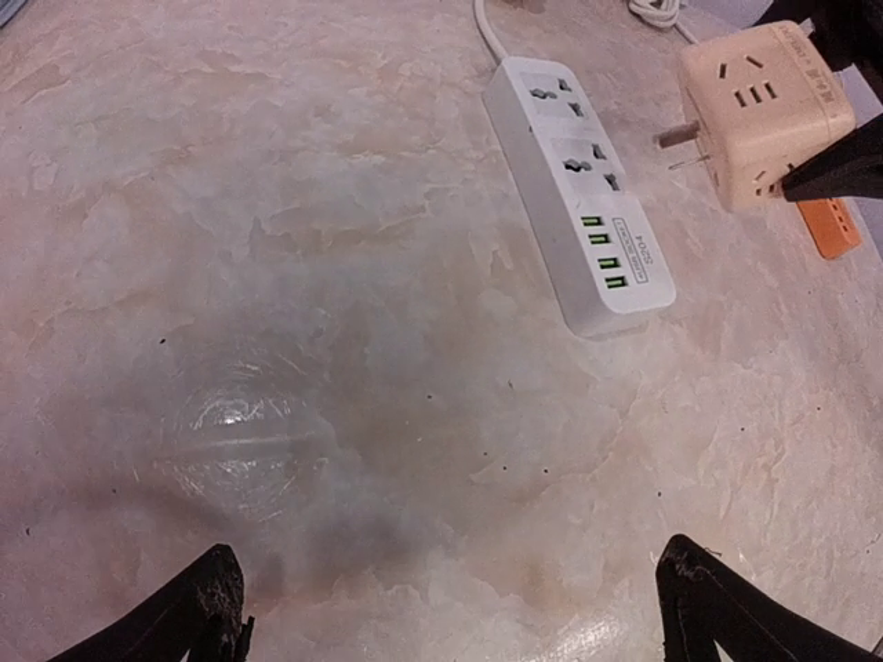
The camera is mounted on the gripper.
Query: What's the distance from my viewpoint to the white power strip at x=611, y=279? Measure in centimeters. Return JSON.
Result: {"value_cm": 20.8}
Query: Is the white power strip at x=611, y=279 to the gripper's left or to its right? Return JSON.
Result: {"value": "right"}
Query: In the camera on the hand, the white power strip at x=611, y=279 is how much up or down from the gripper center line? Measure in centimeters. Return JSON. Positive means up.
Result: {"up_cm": 1.7}
